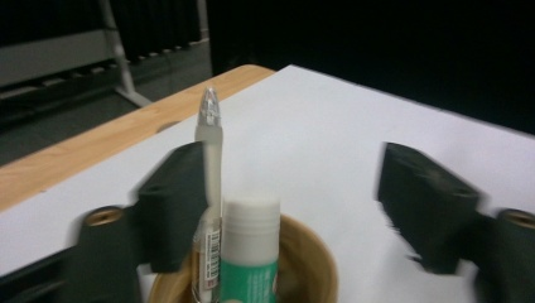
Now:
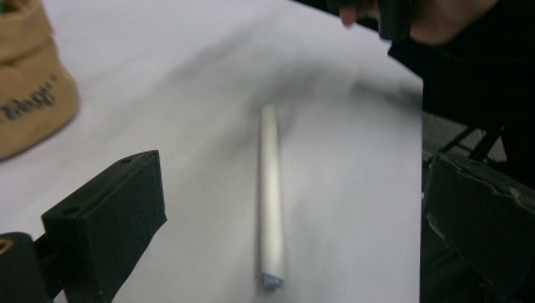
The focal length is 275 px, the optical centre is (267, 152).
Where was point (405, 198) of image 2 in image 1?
out of view
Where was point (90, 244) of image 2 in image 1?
on the gripper
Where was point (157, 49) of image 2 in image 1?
[356, 214]
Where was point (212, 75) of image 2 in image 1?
hidden
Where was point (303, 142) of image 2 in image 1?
out of view
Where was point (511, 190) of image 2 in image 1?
on the gripper
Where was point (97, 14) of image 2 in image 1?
[281, 162]
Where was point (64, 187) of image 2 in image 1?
out of view
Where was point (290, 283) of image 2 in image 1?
out of view
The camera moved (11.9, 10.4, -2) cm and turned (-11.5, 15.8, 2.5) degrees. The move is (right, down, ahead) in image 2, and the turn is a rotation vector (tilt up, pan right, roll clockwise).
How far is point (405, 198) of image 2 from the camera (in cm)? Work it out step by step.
Match in image 1: out of view, so can't triangulate
Estimated depth ≈ 20.8 cm
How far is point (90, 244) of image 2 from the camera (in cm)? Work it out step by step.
Match in image 1: it moves with the camera, so can't triangulate
Estimated depth ≈ 5.8 cm
